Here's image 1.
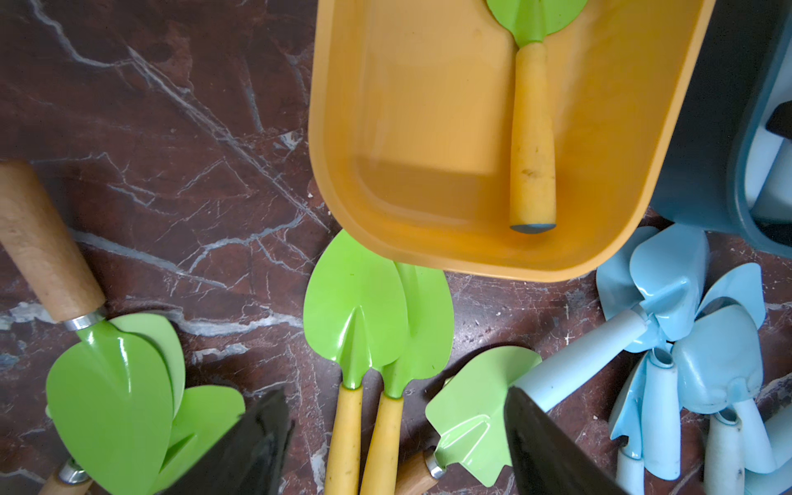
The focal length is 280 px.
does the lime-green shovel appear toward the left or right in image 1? Right
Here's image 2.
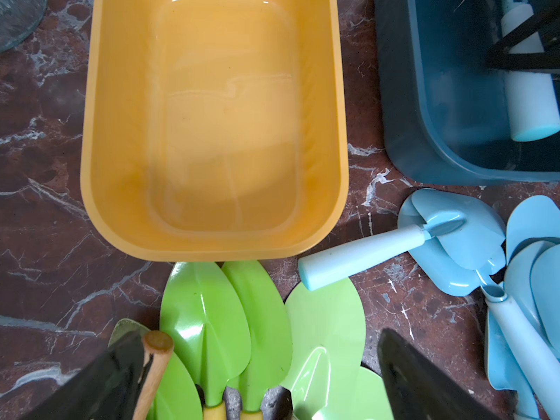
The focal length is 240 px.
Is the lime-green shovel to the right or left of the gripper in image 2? Left
